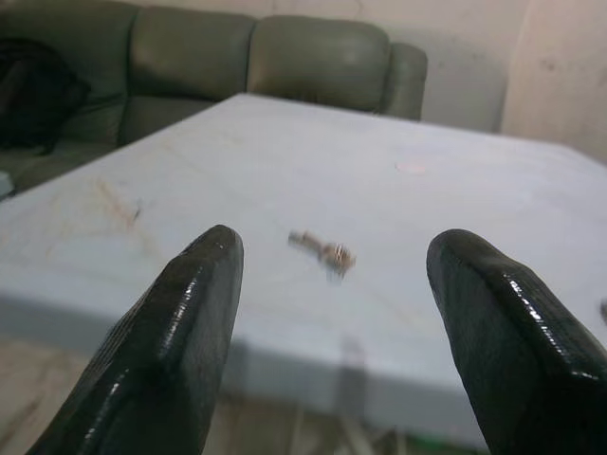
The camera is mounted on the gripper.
Is the point at (205,402) less than 33 mm away from where the picture was taken?
No

What's the distance from my viewpoint to the point at (400,183), in mm?
470 mm or so.

I'm trying to figure out how much farther back the point at (369,134) is than the point at (479,253). Any idea, in mm?
By about 634 mm.

Quick one: the point at (469,246) or the point at (43,276), which is farther out from the camera?
I think the point at (43,276).

How far does the point at (232,153) lie from the point of view of this shot, in mm?
About 497 mm from the camera.

What is the true 3D distance from the point at (205,402) to the point at (479,253), in mm?
Roughly 63 mm in a straight line.

